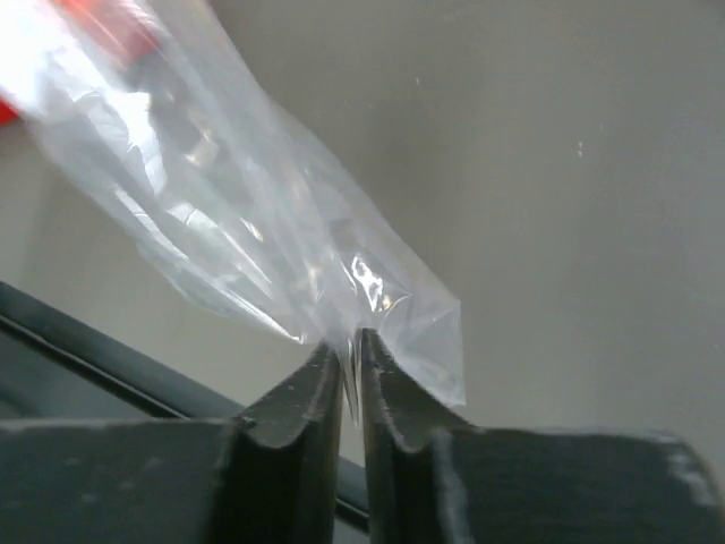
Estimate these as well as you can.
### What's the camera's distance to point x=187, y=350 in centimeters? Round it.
34

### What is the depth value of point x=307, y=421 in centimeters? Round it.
8

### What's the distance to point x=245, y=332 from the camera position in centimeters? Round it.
32

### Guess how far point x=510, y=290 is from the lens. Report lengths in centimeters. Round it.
27

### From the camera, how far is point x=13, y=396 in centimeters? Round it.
38

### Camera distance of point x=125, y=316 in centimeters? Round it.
35

